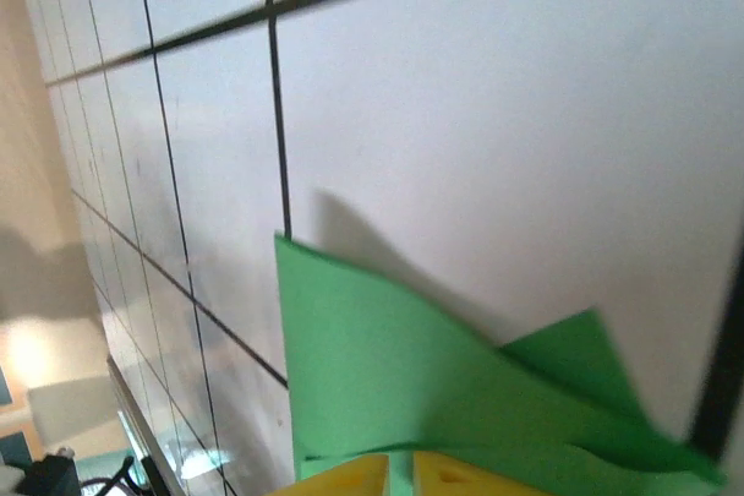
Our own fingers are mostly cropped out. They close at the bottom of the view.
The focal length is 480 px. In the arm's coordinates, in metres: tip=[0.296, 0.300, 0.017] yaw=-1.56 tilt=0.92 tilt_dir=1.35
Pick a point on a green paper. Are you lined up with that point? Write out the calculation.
Green paper: pixel (387, 374)
Where the gripper would land if lowered vertically: (411, 472)
Offset right in the image ≈ -0.007 m
Offset up in the image ≈ 0.019 m
Image right, in the arm's axes = (cos(yaw), sin(yaw)) = (cos(-1.56), sin(-1.56)) = (0.011, -1.000)
Image up, in the arm's axes = (-sin(yaw), cos(yaw)) = (1.000, 0.011)
Move = offset right * image right + offset up * image up = -0.007 * (0.011, -1.000) + 0.019 * (1.000, 0.011) = (0.019, 0.007) m
New position = tip + move = (0.296, 0.300) + (0.019, 0.007) = (0.315, 0.307) m
Length of the move = sqrt(0.019^2 + 0.007^2) = 0.02025 m
Lined up (within 0.02 m)? 0.02025 >= 0.02, so no
